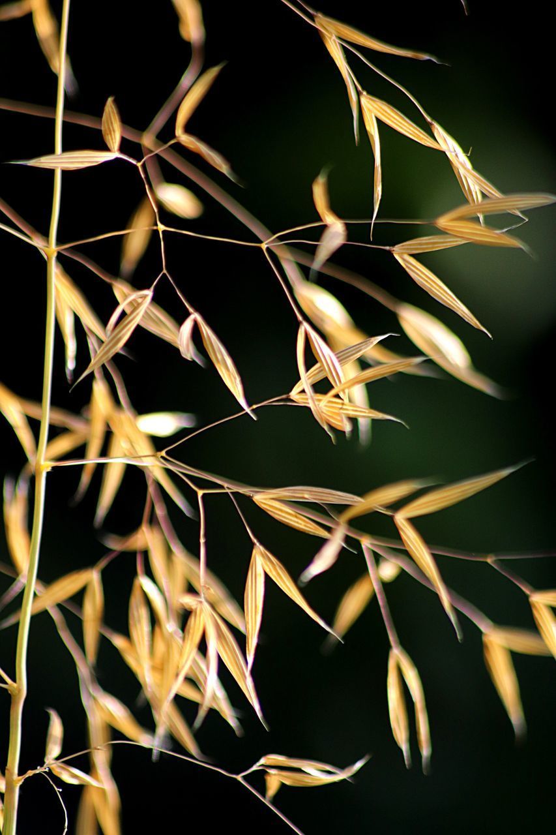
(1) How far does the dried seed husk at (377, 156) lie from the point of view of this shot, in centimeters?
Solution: 19.7 centimeters
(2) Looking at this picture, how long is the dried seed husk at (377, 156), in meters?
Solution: 0.026 meters
